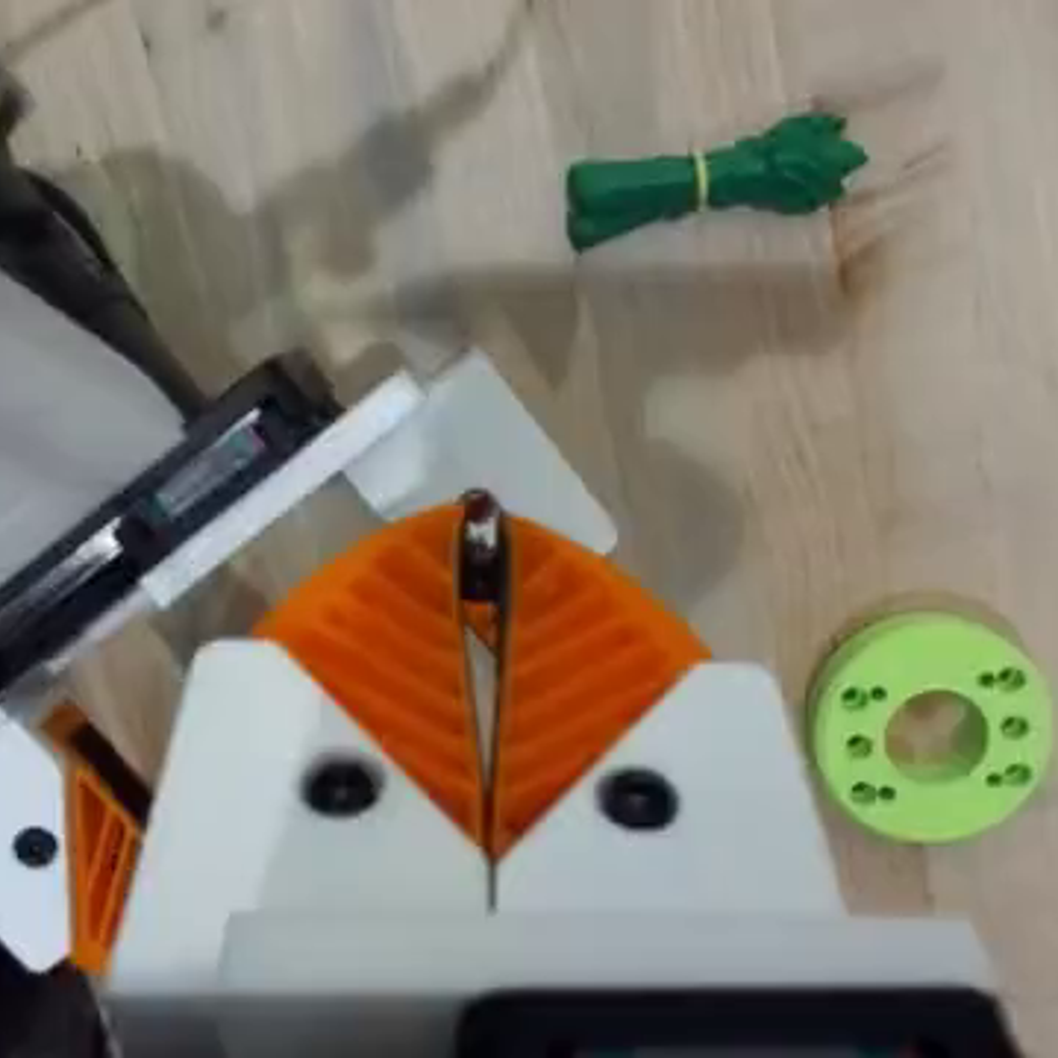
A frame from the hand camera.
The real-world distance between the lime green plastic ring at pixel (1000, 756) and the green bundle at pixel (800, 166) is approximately 23.1 centimeters.
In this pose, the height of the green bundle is 2.2 centimeters.
